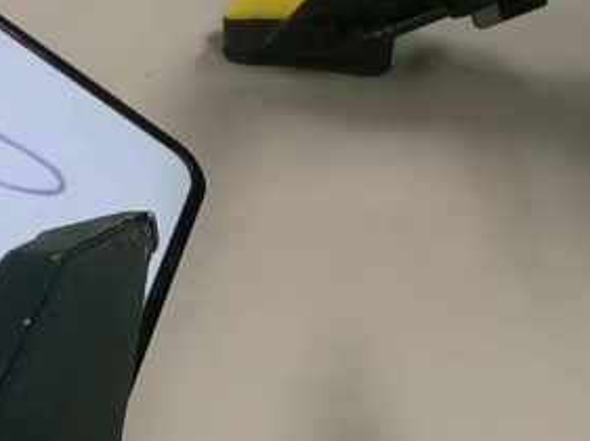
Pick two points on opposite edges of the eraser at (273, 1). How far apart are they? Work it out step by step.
Actual span ≈ 3.0 cm
Edges: (228, 0), (301, 3)
Span in the image = sqrt((301 - 228)^2 + (3 - 0)^2) = 73 px
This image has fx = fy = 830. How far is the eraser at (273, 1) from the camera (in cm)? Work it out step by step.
Distance from the camera = focal length * actual span / span in the image = 830 * 3.0 / 73 = 34.1 cm
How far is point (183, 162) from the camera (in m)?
0.245
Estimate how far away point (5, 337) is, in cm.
6.5
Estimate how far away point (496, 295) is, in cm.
23.3
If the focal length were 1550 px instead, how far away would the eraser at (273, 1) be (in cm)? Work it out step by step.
Distance from the camera = focal length * actual span / span in the image = 1550 * 3.0 / 73 = 63.7 cm
